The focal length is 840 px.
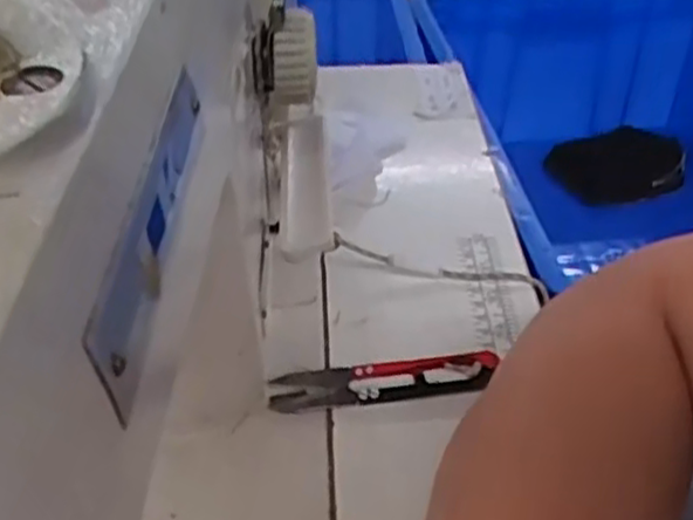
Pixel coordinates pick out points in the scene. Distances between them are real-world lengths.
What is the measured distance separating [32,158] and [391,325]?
0.306 meters

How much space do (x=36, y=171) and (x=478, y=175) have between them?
1.527 feet

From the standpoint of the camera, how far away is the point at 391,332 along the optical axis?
43.5 centimetres

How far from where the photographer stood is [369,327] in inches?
17.18

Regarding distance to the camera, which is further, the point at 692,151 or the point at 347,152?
the point at 692,151

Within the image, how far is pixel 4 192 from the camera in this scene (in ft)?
0.460

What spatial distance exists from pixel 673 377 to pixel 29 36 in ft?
0.795

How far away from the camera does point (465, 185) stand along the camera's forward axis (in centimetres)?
60.3

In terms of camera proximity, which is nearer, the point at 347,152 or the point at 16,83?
the point at 16,83

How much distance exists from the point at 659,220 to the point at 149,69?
0.911 metres

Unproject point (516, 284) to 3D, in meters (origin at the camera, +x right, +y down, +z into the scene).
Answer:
(0.091, 0.013, 0.449)

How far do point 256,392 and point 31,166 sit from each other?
25.3 centimetres

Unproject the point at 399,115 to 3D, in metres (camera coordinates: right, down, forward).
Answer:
(0.037, -0.099, 0.576)

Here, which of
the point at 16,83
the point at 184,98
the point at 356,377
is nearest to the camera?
the point at 16,83

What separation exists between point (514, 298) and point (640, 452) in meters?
0.157

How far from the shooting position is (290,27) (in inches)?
13.77

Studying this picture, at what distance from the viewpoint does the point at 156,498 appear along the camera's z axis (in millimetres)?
346

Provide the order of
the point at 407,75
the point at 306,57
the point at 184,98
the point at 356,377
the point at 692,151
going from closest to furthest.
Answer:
the point at 184,98
the point at 306,57
the point at 356,377
the point at 407,75
the point at 692,151

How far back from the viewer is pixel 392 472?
1.167ft

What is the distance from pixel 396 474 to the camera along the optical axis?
35.5 centimetres

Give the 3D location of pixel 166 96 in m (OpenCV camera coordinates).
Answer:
(-0.044, -0.040, 0.206)

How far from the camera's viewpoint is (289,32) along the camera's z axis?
350 millimetres

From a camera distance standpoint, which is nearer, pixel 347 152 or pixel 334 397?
pixel 334 397
